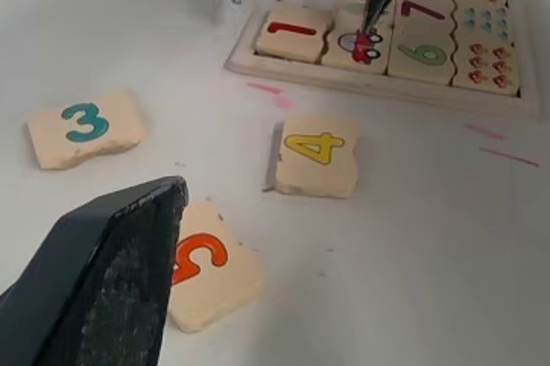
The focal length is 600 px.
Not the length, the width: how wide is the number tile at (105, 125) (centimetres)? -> ~3.7 centimetres
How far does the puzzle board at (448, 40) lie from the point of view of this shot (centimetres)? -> ~27.3 centimetres
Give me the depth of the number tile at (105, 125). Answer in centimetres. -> ~21.4 centimetres
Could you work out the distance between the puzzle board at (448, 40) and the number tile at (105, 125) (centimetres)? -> ~15.2 centimetres
